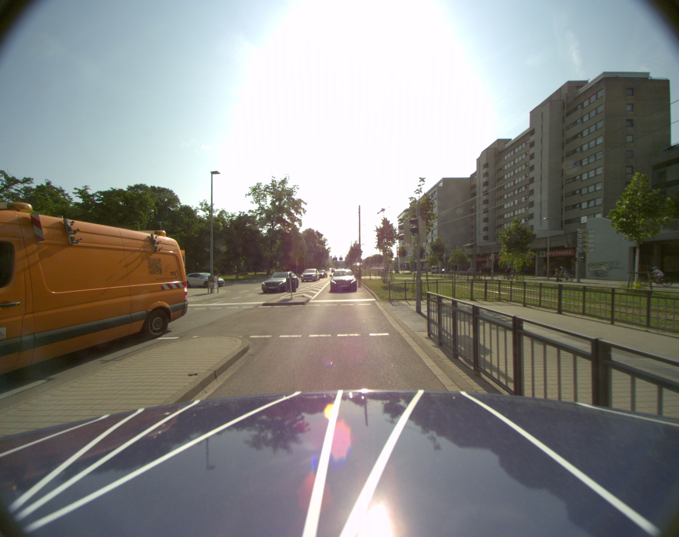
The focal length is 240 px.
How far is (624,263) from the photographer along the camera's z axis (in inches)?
1132

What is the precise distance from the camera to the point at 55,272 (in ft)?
12.5

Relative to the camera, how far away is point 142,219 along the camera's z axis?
19723 millimetres

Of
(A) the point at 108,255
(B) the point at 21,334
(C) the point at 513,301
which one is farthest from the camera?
(C) the point at 513,301

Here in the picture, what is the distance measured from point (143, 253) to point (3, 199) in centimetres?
4054

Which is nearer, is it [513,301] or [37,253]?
[37,253]

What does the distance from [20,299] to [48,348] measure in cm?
84

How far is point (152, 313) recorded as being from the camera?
559 centimetres

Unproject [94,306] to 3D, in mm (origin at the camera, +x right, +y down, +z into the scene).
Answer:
(-4467, 639, 4319)

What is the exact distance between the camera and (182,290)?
670 cm

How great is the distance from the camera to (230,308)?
35.3 feet

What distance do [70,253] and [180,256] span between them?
296cm

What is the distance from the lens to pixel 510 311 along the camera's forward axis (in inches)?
336

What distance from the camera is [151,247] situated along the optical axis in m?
5.74

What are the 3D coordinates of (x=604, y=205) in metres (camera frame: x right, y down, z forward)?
(46.96, -11.61, 42.52)

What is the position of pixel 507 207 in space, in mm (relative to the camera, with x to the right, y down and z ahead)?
(46976, -17985, 67096)

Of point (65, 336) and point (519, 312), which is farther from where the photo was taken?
point (519, 312)

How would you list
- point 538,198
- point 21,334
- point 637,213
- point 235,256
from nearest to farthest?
1. point 21,334
2. point 637,213
3. point 235,256
4. point 538,198

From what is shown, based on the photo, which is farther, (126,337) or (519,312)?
(519,312)

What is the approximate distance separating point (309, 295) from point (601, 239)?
40276mm

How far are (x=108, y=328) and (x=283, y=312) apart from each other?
5.34 m

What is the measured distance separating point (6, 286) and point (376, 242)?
20639 millimetres

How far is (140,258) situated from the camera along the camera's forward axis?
543cm
